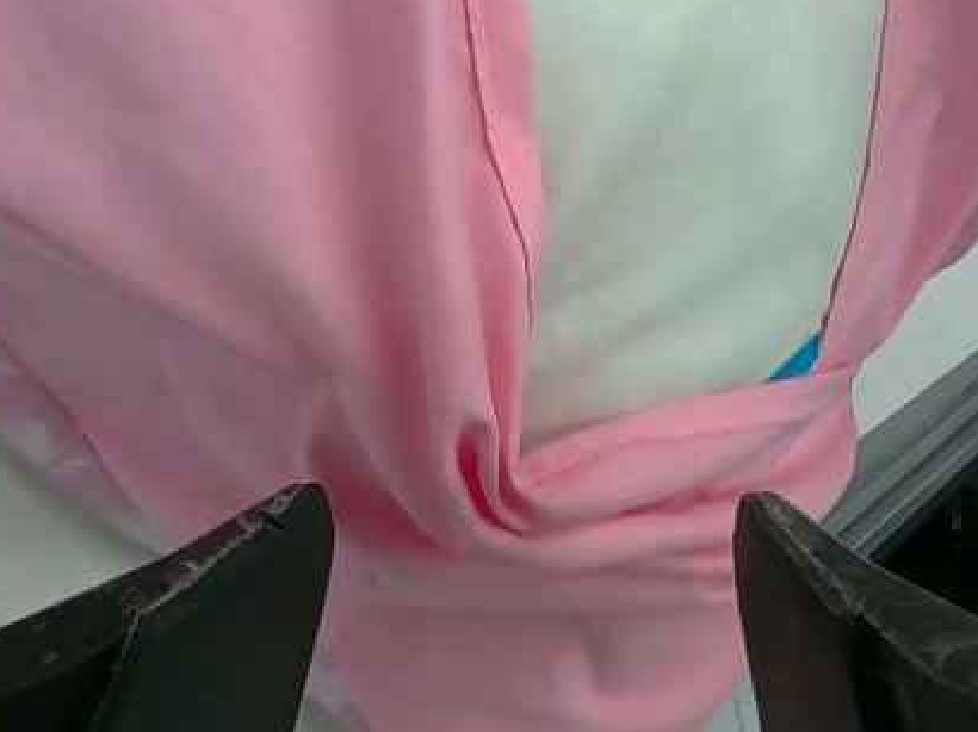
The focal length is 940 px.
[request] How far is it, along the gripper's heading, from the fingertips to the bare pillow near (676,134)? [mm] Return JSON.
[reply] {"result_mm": 82}
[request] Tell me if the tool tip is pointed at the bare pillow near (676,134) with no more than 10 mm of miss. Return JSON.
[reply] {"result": false}
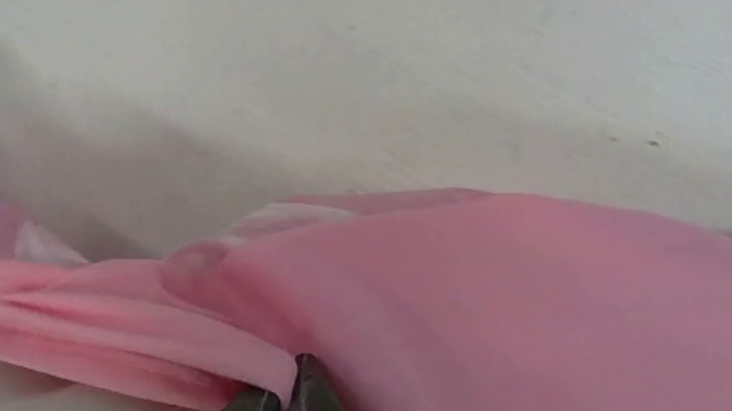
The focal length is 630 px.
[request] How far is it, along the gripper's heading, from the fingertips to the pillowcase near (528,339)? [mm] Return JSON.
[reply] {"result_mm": 36}
